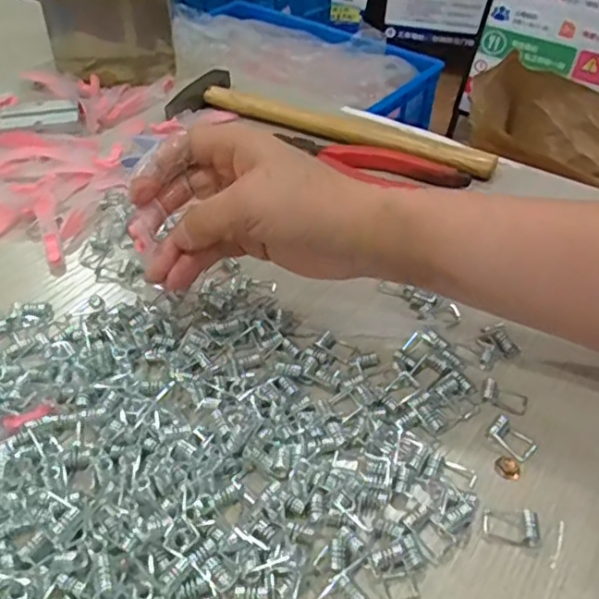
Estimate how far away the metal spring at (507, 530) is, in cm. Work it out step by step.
Edge pixels: (481, 528), (539, 528)
True span across the line of sight ~ 2.5 cm
Span in the image = 539 - 481 = 58 px
Focal length ~ 620 px
Distance = focal length * true span / span in the image = 620 * 2.5 / 58 = 26.7 cm
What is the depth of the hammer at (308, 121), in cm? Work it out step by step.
Edge pixels: (175, 93), (495, 157)
True span across the line of sight ~ 27.1 cm
Span in the image = sqrt((495 - 175)**2 + (157 - 93)**2) = 326 px
Distance = focal length * true span / span in the image = 620 * 27.1 / 326 = 51.5 cm
